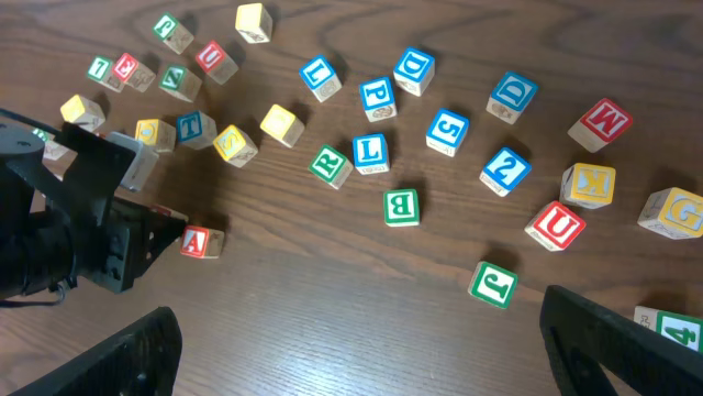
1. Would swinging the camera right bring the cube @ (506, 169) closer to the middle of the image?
yes
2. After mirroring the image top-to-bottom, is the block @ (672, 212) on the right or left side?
right
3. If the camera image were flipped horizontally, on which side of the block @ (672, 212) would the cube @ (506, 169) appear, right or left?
right
